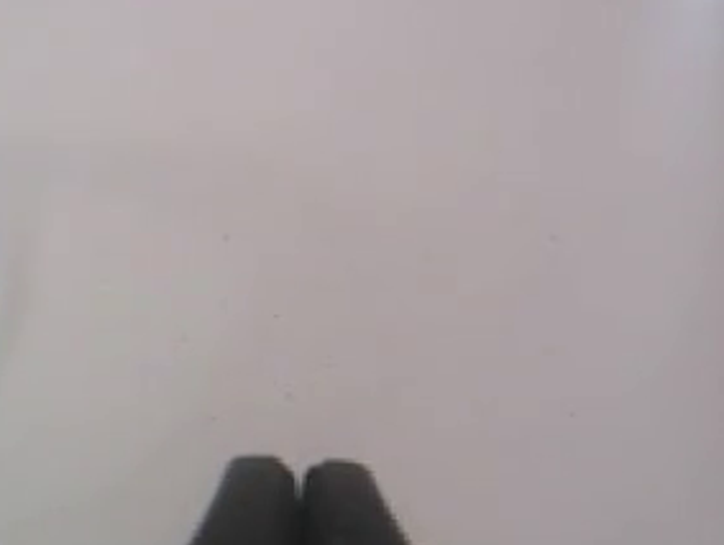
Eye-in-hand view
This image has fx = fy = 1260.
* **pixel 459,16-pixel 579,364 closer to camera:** pixel 579,364
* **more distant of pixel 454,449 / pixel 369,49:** pixel 369,49
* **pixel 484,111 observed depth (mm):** 503
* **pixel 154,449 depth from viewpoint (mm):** 356
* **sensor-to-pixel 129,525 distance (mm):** 334
